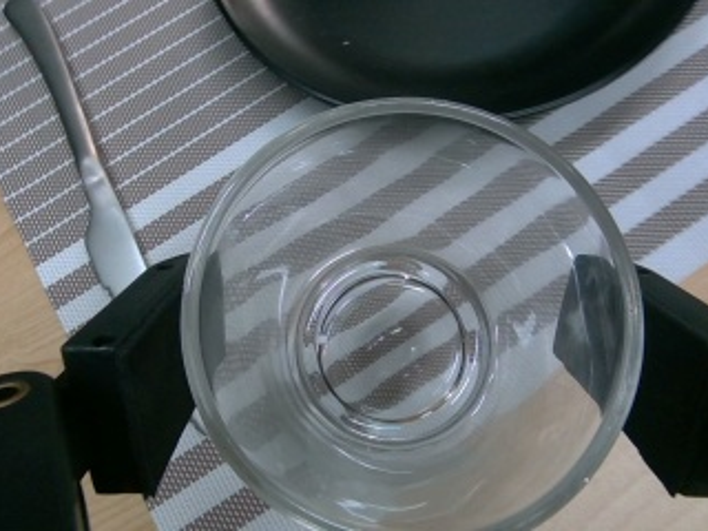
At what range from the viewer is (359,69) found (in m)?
0.19

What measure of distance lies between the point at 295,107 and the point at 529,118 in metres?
0.10

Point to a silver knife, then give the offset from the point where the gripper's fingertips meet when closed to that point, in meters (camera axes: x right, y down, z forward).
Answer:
[87, 167], offset (-0.125, -0.051, 0.094)

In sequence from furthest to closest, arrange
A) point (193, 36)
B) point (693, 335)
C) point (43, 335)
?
1. point (193, 36)
2. point (43, 335)
3. point (693, 335)

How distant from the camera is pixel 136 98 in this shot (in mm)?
217

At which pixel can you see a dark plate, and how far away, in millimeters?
[456,43], 198 millimeters

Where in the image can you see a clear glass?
(410, 321)

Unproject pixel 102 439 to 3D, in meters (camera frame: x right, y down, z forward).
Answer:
(-0.036, 0.025, 0.068)

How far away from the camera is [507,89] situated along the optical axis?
178 millimetres

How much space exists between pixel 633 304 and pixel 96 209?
0.20 metres

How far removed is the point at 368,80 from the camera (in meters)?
0.19

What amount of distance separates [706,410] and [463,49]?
6.66 inches

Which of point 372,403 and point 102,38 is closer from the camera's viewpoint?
point 372,403

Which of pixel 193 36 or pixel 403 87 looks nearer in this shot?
pixel 403 87

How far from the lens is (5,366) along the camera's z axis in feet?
0.64

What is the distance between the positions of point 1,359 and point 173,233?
88mm

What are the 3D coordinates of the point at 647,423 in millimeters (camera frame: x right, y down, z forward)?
(48, 26, 78)

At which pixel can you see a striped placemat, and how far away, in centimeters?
[191,122], 21.2 centimeters

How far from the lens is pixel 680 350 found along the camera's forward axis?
71 mm

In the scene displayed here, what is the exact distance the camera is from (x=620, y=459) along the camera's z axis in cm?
16.6

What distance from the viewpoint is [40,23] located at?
0.749ft
